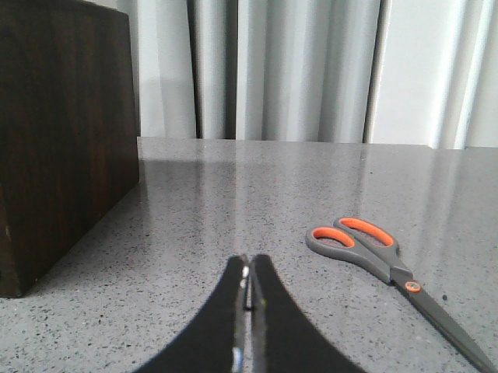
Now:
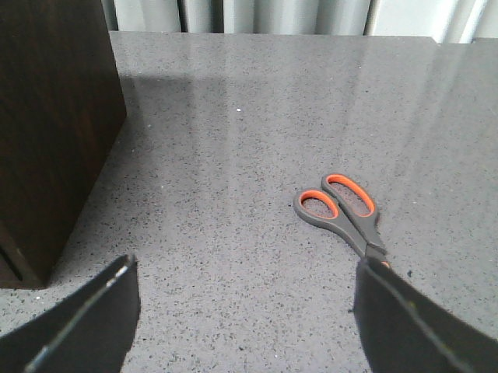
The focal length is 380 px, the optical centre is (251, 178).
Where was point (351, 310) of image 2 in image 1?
[381, 327]
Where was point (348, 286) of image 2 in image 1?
[374, 306]
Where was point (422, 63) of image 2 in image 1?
[421, 158]
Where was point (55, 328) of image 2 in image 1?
on the gripper
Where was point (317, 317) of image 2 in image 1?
[341, 332]
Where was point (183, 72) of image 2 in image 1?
[195, 158]
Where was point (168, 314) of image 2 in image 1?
[161, 324]
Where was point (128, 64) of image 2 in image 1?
[145, 153]
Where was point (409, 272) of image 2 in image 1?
[444, 296]
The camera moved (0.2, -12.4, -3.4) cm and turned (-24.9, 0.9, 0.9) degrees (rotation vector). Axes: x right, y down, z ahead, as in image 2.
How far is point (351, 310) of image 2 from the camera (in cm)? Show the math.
Match in image 1: (381, 327)
Lens distortion: small
With the camera's turn undone = (381, 327) rotated by (24.9, -0.9, -0.9) degrees = (367, 153)
Shift in y = 153 - 310 = -157 px
Pixels from centre = 153 - 178 = -25 px
Depth = (focal length * move down - pixels from centre * move ahead) / shift = (380 * (-12.4) - (-25) * (-3.4)) / (-157) = (-4712 - 85) / (-157) = -4797 / (-157) = 30.6 cm
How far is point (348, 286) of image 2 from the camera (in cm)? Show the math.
Match in image 1: (374, 306)
Lens distortion: small
With the camera's turn undone = (374, 306) rotated by (24.9, -0.9, -0.9) degrees = (363, 134)
Shift in y = 134 - 286 = -152 px
Pixels from centre = 134 - 178 = -44 px
Depth = (focal length * move down - pixels from centre * move ahead) / shift = (380 * (-12.4) - (-44) * (-3.4)) / (-152) = (-4712 - 149.6) / (-152) = -4861.6 / (-152) = 32.0 cm
